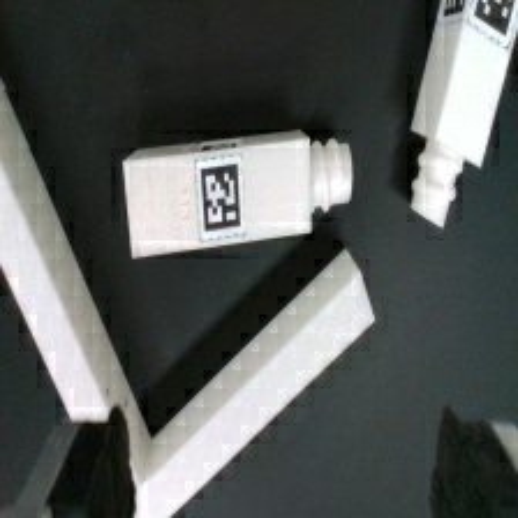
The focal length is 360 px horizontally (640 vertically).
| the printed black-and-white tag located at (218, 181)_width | 2.3 cm |
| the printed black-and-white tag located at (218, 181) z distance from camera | 20.0 cm |
